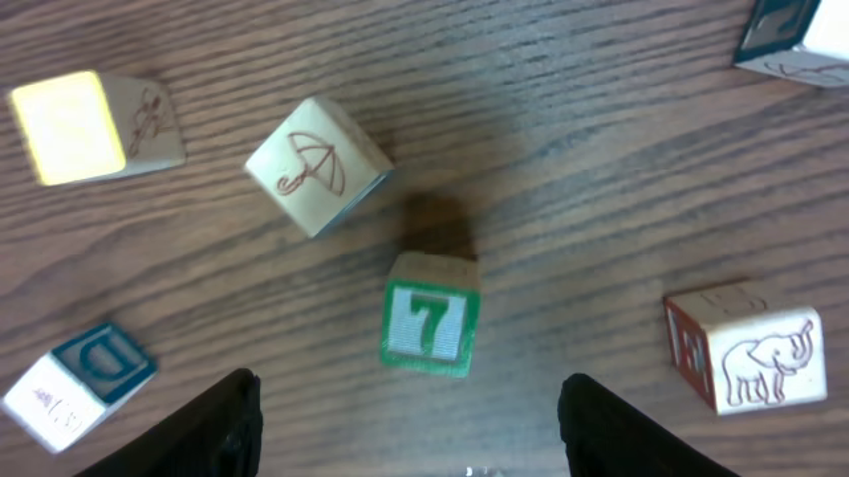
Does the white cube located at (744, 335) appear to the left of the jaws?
No.
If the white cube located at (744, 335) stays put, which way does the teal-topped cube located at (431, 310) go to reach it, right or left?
Right.
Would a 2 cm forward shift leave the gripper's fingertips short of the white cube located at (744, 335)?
Yes.
